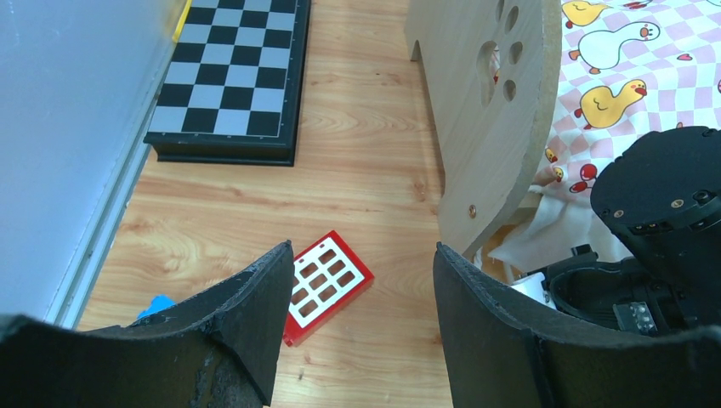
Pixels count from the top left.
Check which of the spot at [673, 269] and the red grid tile at [327, 285] is farther from the camera.
I'd go with the red grid tile at [327, 285].
What's the distance from my viewpoint to the headboard at [463, 161]?
Its depth is about 0.334 meters.
What's the depth of the spot at [184, 137] in this frame?
0.399 meters from the camera.
How far does the camera sit from the spot at [257, 356]?
0.096 meters from the camera.
Which of the two, the spot at [160, 150] or the spot at [618, 325], is further from the camera?
The more distant is the spot at [160, 150].
